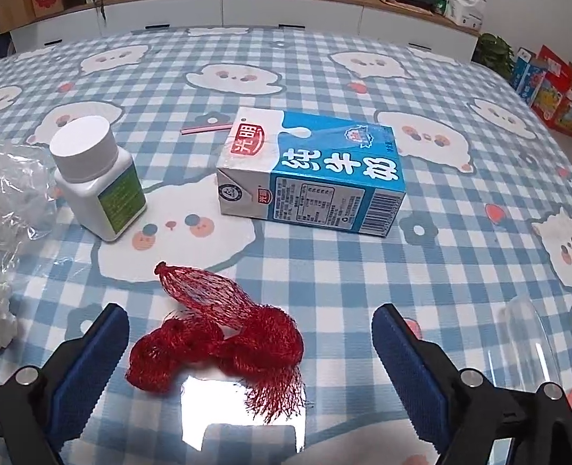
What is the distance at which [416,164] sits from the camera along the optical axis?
256 millimetres

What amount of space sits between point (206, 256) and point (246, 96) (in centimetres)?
18.1

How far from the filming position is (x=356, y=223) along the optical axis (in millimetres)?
198

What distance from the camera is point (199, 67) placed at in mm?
330

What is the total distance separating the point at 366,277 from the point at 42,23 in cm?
172.2

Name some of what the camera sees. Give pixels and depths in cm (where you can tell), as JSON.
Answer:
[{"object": "bunched red mesh net", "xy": [216, 344]}, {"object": "blue-and-white rectangular milk carton", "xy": [311, 178], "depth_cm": 17.5}, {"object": "white squarish plastic bottle", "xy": [98, 176], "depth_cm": 15.1}]

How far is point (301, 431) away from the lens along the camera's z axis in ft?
0.441

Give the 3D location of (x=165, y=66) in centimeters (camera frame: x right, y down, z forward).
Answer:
(-13.7, -19.4, 33.0)

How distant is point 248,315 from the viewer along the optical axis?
14.1 cm

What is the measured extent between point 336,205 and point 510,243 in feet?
0.504

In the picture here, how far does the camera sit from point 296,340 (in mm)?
135

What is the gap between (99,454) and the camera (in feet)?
0.367

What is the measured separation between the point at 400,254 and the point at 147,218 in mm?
164

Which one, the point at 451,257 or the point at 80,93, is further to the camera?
the point at 80,93

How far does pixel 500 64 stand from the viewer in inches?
48.60

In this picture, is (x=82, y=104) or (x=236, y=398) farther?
(x=82, y=104)

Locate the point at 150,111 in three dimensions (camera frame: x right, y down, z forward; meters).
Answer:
(-0.124, -0.113, 0.272)

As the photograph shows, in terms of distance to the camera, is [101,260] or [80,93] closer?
[101,260]
